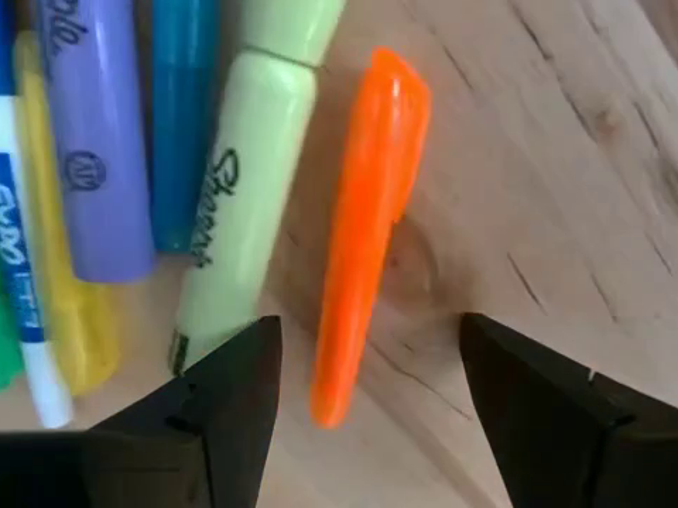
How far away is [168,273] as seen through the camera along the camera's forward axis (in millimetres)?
117

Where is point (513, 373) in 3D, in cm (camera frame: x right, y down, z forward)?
(3.1, 2.1, 8.1)

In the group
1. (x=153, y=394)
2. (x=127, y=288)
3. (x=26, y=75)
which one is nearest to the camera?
(x=153, y=394)

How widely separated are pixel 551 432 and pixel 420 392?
0.164 feet

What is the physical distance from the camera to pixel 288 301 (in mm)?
115

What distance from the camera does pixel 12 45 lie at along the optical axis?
0.293 feet

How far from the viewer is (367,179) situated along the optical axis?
0.09 m

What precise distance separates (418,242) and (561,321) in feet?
0.12

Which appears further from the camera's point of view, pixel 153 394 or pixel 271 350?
pixel 271 350

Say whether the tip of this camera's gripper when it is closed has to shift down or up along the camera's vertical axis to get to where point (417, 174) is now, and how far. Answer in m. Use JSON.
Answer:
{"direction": "up", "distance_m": 0.036}

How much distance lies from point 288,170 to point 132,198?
1.30 inches

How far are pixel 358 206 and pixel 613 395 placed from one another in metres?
0.05

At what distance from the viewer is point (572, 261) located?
0.333 feet

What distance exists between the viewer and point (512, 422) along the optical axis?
0.272 ft

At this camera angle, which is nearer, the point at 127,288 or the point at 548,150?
the point at 548,150

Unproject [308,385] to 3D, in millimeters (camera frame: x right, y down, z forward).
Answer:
(-8, 35, 123)

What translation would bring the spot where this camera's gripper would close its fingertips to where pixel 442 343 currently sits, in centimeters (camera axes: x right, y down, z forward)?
(1.6, 0.3, 0.4)

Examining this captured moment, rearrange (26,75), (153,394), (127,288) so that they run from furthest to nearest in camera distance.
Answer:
(127,288) → (26,75) → (153,394)

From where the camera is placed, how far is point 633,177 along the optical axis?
9.4cm

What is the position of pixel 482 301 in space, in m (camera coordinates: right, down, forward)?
(0.034, 0.011, 0.108)

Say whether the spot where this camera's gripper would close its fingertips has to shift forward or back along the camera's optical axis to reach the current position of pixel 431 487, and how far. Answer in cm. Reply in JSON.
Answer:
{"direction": "forward", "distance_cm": 2.0}

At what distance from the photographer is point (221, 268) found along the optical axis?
0.09m

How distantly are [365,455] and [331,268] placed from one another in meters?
0.06

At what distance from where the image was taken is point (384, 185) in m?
0.09

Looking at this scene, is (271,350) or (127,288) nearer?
(271,350)

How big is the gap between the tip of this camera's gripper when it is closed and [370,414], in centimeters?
2.8

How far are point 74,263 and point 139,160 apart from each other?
0.03 m
